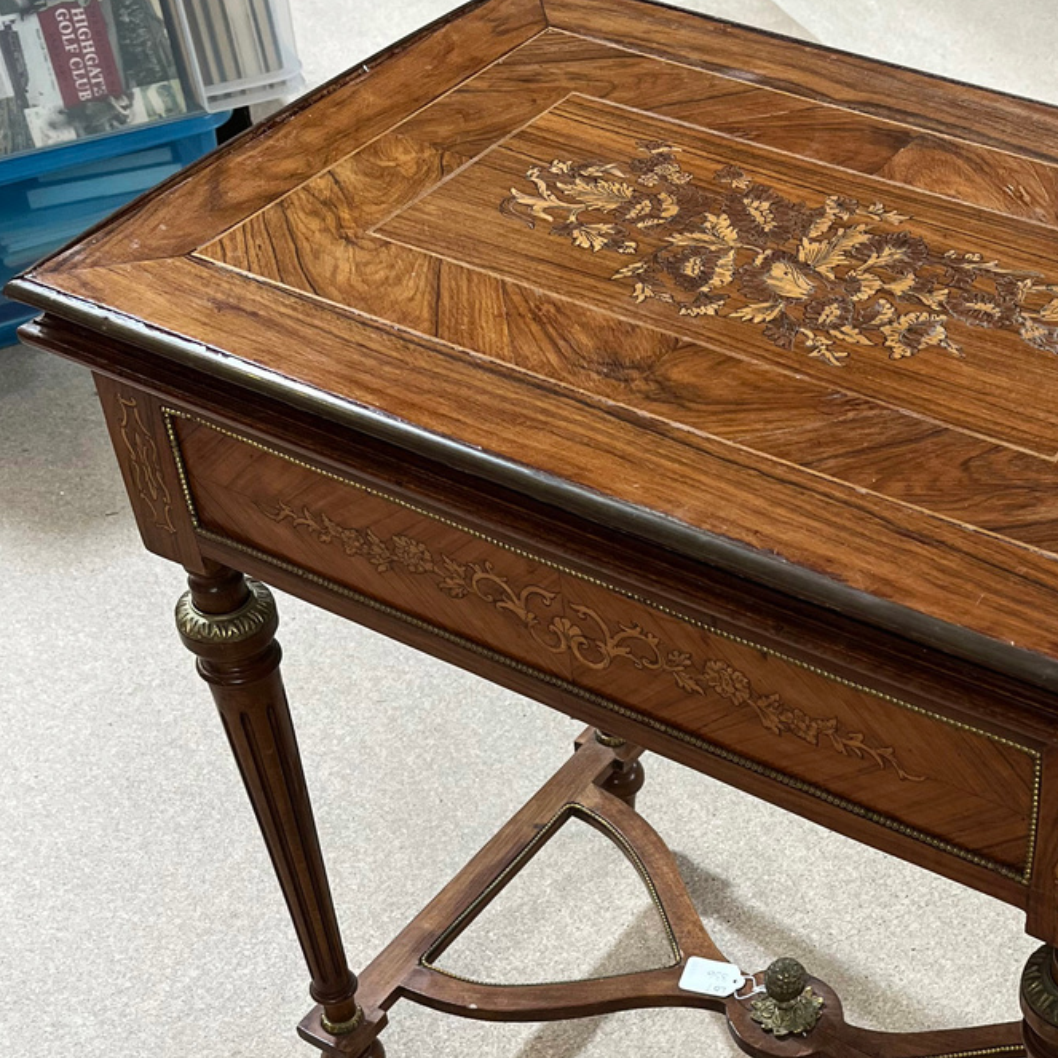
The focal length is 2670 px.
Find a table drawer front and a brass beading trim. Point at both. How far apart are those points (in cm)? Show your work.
Table drawer front: pixel (621, 651), depth: about 131.9 cm
Brass beading trim: pixel (602, 698), depth: about 135.2 cm
Offset across the image: about 2.5 cm
Depth offset = 135.2 - 131.9 = 3.3 cm
Straight-line distance = sqrt(offset across the image^2 + depth offset^2) = sqrt(2.5^2 + 3.3^2) = 4.1 cm
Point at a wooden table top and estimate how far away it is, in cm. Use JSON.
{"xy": [833, 326], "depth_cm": 134.1}
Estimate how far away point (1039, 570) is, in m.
1.205
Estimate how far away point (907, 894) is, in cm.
199.6
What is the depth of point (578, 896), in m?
1.994
